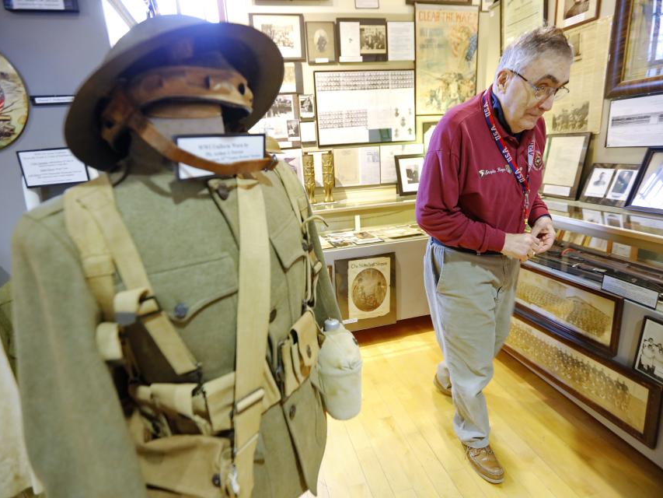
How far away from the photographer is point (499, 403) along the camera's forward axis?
2226 mm

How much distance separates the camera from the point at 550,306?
212 cm

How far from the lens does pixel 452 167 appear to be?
4.71 ft

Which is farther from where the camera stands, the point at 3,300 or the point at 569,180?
the point at 569,180

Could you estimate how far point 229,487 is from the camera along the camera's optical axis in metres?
0.72

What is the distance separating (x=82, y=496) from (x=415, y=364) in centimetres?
234

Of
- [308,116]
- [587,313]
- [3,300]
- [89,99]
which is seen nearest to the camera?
[89,99]

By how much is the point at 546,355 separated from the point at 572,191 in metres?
1.08

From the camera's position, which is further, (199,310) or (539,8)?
(539,8)

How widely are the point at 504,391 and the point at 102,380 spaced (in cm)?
240

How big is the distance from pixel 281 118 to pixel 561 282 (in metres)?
2.17

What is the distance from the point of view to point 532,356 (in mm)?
2296

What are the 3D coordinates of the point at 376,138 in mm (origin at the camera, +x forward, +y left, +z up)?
(2979, -369, 911)

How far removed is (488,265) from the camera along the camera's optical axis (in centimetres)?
161

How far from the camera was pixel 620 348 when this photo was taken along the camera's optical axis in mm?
1767

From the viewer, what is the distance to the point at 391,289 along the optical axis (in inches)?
111

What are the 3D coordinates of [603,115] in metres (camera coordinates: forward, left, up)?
(2.24, -1.65, 0.81)

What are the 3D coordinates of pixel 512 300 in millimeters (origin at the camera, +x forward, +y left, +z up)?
(1760, -873, -249)

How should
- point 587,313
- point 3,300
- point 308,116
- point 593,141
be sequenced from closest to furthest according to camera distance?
point 3,300 → point 587,313 → point 593,141 → point 308,116

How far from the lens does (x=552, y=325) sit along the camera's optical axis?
2.12m

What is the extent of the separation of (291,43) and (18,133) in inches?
80.3

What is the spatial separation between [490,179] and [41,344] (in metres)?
1.49

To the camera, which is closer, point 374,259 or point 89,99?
point 89,99
